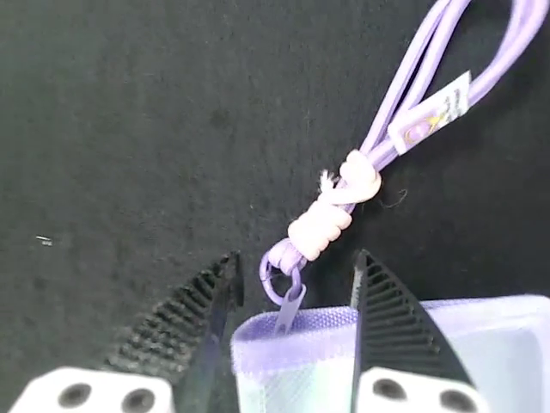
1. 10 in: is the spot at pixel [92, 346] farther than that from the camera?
no
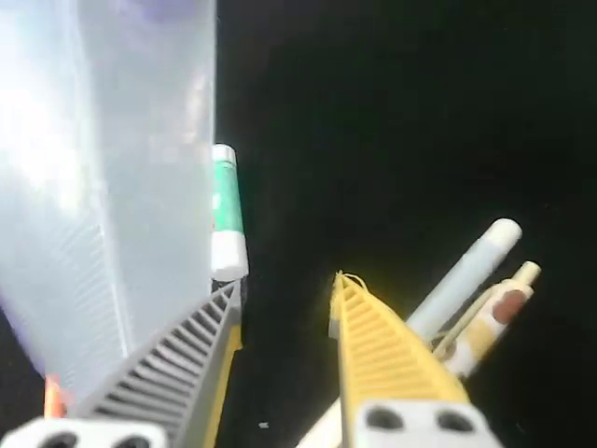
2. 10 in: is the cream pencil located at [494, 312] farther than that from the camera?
no
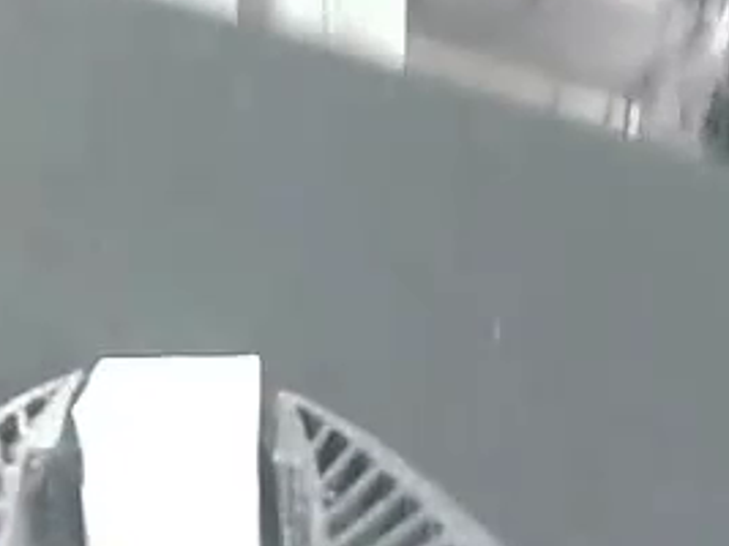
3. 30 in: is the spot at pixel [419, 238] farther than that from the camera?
no
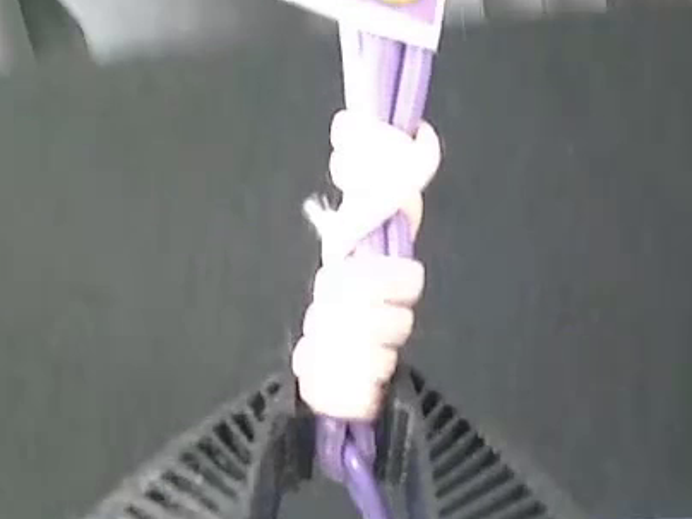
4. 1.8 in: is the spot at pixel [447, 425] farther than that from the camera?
yes
